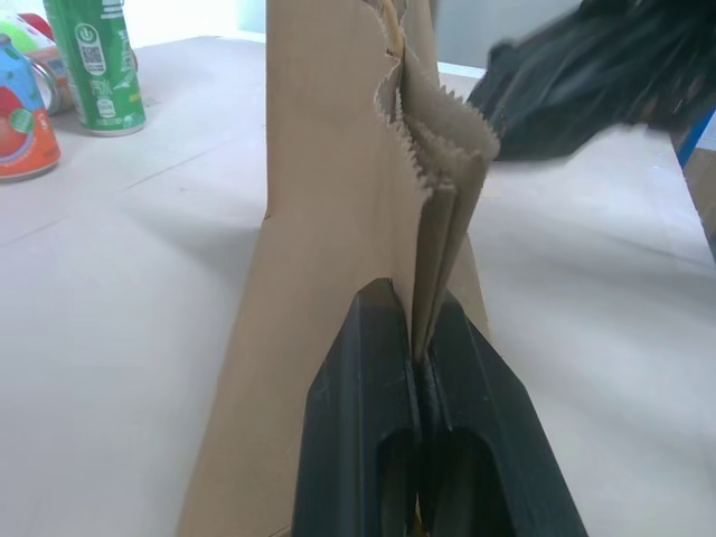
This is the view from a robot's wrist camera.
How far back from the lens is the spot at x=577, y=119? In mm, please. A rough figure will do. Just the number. 110
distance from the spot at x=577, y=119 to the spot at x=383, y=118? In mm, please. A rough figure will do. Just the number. 58
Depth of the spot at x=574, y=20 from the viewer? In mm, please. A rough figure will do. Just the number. 116
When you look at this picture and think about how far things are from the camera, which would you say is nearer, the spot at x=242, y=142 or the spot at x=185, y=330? spot at x=185, y=330
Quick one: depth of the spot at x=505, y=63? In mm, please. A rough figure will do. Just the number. 115
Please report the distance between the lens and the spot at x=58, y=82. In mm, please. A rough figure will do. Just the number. 393
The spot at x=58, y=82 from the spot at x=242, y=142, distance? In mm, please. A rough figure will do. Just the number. 173
